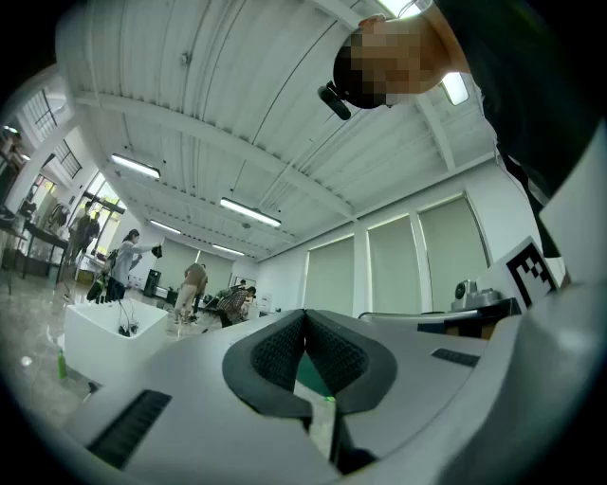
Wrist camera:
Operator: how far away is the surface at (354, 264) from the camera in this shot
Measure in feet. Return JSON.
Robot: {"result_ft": 8}
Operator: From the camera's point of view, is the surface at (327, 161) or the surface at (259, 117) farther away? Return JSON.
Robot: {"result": "surface at (327, 161)"}
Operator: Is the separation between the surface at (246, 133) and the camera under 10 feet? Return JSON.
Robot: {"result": true}
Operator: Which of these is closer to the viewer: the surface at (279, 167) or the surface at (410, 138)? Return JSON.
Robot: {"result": "surface at (410, 138)"}
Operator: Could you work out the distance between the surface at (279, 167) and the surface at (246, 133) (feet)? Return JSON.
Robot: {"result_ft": 2}
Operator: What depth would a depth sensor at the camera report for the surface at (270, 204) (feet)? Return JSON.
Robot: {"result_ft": 9}
